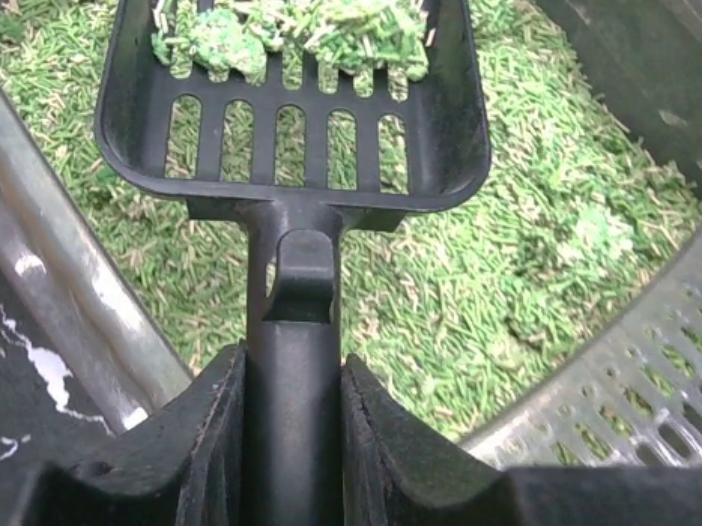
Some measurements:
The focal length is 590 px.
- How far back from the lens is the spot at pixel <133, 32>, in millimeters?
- 157 millimeters or so.
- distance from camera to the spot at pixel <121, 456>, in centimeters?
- Roughly 7.9 centimeters from the viewpoint.
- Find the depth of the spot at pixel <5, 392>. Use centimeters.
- 22.3 centimeters.
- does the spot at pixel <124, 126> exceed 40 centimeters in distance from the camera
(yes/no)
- no
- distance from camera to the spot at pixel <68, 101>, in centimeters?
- Approximately 24.6 centimeters.
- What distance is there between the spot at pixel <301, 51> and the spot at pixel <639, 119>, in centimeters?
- Best guess: 17.1 centimeters.
